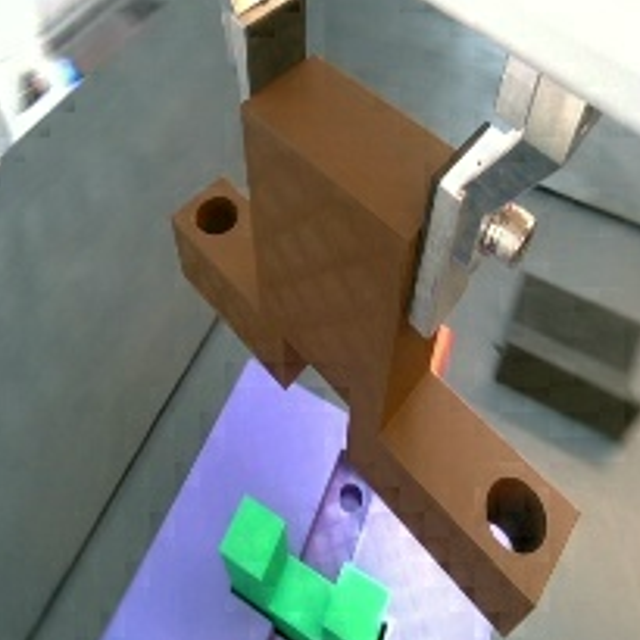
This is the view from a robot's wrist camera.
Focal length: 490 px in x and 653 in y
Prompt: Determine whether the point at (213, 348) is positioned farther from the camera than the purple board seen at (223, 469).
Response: Yes.

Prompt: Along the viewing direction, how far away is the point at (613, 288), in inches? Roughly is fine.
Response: About 21 in.

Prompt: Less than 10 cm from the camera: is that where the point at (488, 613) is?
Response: No.

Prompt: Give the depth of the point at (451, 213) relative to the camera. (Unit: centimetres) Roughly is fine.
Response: About 11 cm.

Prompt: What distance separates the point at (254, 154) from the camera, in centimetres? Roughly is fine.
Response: About 15 cm.

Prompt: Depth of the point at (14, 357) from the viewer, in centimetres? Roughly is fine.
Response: About 37 cm.

